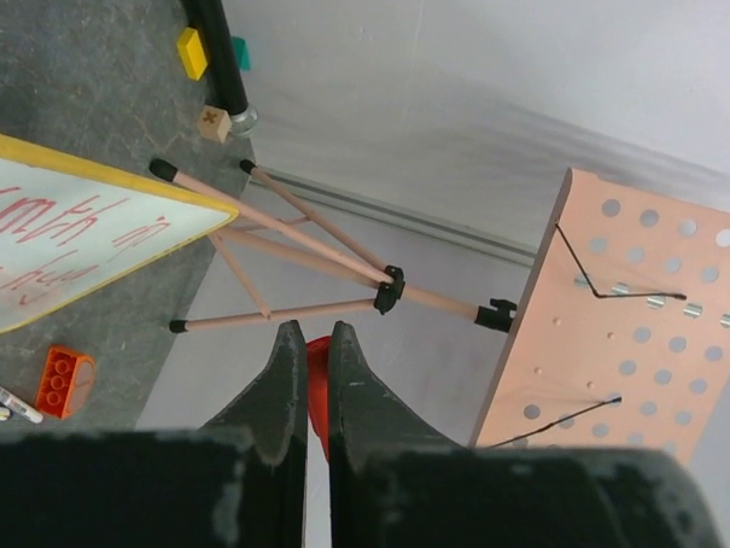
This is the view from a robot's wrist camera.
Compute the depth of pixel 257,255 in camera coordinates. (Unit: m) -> 0.839 m or so.
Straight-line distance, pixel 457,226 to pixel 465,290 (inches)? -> 4.1 in or so.
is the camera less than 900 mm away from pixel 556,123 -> Yes.
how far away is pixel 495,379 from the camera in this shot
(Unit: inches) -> The depth is 24.7 in.
